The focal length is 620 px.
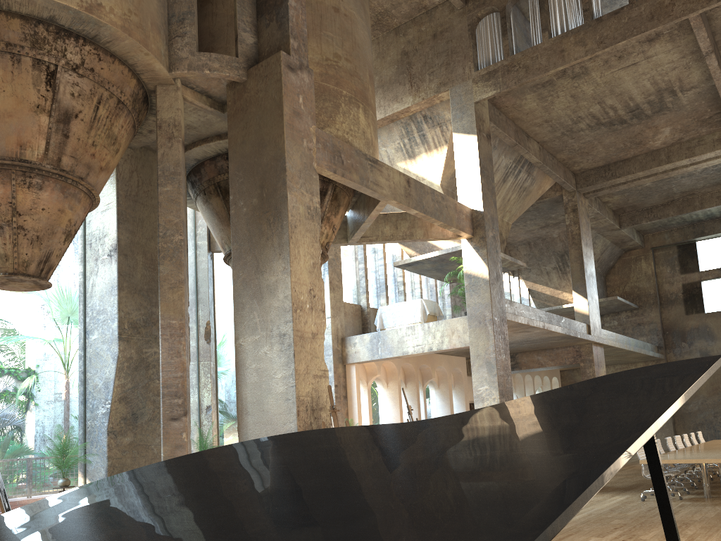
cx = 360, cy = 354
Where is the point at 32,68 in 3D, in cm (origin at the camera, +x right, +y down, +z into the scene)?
(-377, -327, 709)

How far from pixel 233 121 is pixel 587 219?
1519 centimetres

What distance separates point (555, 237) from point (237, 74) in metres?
18.9

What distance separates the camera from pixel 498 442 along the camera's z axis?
862mm

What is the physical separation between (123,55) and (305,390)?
4.75 meters

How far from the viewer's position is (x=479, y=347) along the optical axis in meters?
13.6

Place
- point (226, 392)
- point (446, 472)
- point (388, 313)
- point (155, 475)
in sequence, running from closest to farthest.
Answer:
point (446, 472), point (155, 475), point (388, 313), point (226, 392)

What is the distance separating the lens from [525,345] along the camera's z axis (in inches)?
745

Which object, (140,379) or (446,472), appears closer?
(446,472)

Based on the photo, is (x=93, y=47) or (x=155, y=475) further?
(x=93, y=47)

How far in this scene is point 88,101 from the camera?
7625 mm

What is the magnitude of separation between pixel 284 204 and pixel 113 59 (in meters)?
2.77

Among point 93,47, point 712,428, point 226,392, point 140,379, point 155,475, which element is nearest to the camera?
point 155,475

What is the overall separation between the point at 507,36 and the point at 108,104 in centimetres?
947

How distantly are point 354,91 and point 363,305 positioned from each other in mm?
7353

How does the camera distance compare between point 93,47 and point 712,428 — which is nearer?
point 93,47

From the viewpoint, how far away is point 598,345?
19719mm

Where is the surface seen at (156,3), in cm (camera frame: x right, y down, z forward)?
(-262, -450, 794)

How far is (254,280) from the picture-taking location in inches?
317

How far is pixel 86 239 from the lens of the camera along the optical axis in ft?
34.0

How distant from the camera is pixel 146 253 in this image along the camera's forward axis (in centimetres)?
1015

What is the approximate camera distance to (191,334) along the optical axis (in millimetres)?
39267

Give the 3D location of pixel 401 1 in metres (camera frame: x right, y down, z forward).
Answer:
(0.98, -8.36, 14.65)
